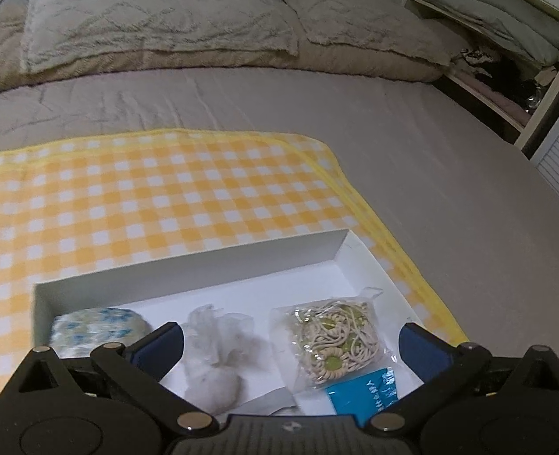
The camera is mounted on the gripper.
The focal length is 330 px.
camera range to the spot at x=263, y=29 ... 73.3 centimeters
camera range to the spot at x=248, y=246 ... 29.4 centimeters
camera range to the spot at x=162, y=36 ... 61.6 centimeters
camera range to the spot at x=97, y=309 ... 23.2 centimeters
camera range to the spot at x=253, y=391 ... 24.0 centimeters
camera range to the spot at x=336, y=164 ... 53.0 centimeters
